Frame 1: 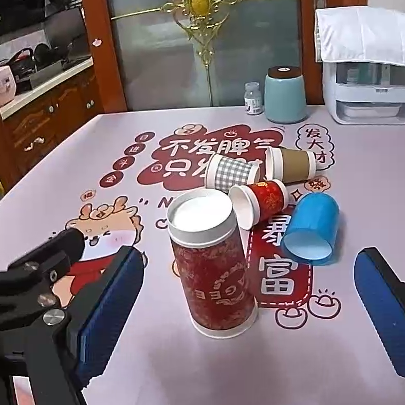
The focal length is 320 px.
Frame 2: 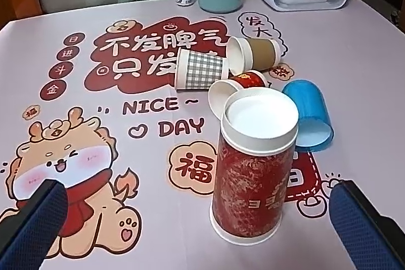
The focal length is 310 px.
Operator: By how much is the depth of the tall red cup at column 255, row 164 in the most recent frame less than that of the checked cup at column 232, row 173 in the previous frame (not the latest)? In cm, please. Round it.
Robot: 31
